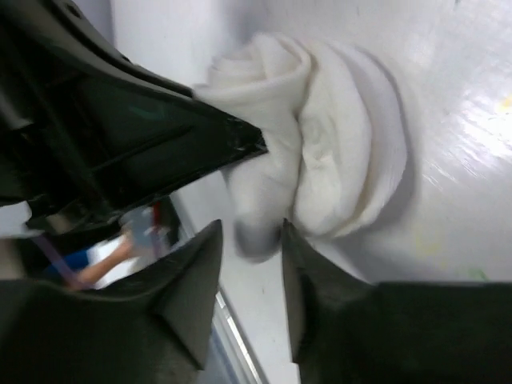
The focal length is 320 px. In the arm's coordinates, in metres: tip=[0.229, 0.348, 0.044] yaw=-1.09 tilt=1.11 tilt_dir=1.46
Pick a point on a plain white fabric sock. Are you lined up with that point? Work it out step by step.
Plain white fabric sock: at (322, 103)
Spot straight below the gripper: (254, 228)
Error right in the image ~ 0.022 m
Error up in the image ~ 0.058 m
Image right, in the arm's axes = (cos(yaw), sin(yaw)) = (cos(-1.09), sin(-1.09)) = (0.462, -0.887)
Image up, in the arm's axes = (-sin(yaw), cos(yaw)) = (0.887, 0.462)
Move = error right * image right + error up * image up = 0.022 * (0.462, -0.887) + 0.058 * (0.887, 0.462) = (0.062, 0.007) m
Goal = tip + move = (0.229, 0.348) + (0.062, 0.007) = (0.291, 0.355) m
Length of the move = sqrt(0.062**2 + 0.007**2) = 0.062 m
Lined up (within 0.02 m)? 0.062 >= 0.02, so no
